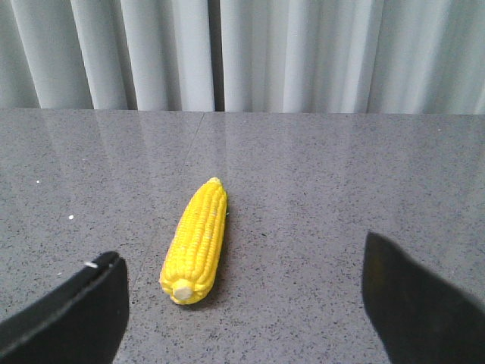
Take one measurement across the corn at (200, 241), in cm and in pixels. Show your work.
Actual size: about 4.5 cm
Opposite edges: (175, 234), (221, 248)
Apparent size = sqrt((221 - 175)^2 + (248 - 234)^2) = 48 px
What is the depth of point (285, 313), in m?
0.330
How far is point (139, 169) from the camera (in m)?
0.550
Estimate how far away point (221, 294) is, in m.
0.350
